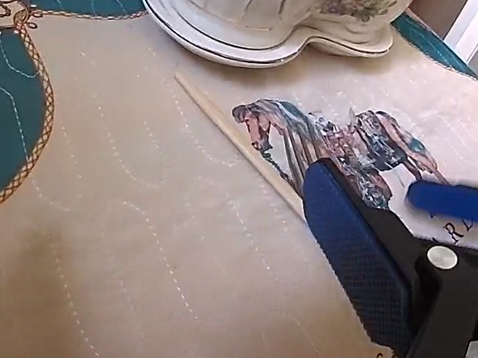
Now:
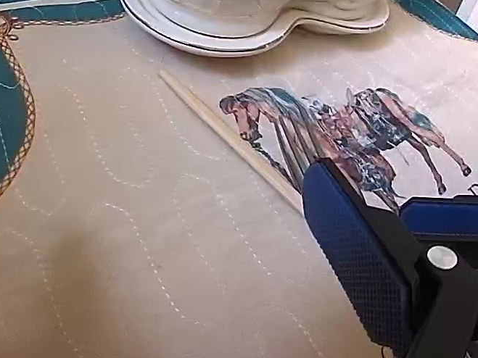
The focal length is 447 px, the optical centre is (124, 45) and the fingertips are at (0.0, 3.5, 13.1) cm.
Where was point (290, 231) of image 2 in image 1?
[295, 240]
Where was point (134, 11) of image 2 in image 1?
[156, 12]
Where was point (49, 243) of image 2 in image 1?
[66, 238]
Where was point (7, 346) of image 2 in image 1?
[23, 342]
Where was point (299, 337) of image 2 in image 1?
[302, 341]
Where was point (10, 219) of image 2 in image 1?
[27, 212]
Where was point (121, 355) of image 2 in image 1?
[136, 354]
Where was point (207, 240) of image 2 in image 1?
[219, 244]
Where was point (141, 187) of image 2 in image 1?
[156, 187]
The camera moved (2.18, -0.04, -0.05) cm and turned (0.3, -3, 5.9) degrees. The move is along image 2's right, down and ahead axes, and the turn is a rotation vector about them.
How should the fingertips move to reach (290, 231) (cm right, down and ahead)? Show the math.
In image 1: (295, 240)
Lens distortion: too large to triangulate
Depth ≈ 16.1 cm
Right of the camera ≈ 6.7 cm
Down from the camera ≈ 7.5 cm
From the fingertips = (right, down, depth) − fingertips = (6.7, 7.5, 16.1) − (0.0, 3.5, 13.1) = (6.7, 4.0, 3.0) cm
Is that point where the fingertips would close? no
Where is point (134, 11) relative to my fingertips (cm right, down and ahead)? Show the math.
In image 1: (156, 12)
Lens distortion: small
With the camera's turn undone = (156, 12) rotated by (-0.3, 3, -5.9) degrees = (176, 10)
Shift in x = 176 − 134 = 42 px
Pixels from centre = 176 − 124 = 52 px
Depth = (focal length × move right − pixels from centre × move ahead) / shift = (447 × 2.18 − 52 × (-0.05)) / 42 = (974.46 − (-2.6)) / 42 = 977.06 / 42 = 23.3 cm
Right of the camera = (x − centre x) × depth / focal length = (134 − 124) × 23.3 / 447 = 0.5 cm
Down from the camera = (y − centre y) × depth / focal length = (11 − 45) × 23.3 / 447 = -1.8 cm
From the fingertips = (right, down, depth) − fingertips = (0.5, -1.8, 23.3) − (0.0, 3.5, 13.1) = (0.5, -5.3, 10.2) cm
Is that point where the fingertips would close? no
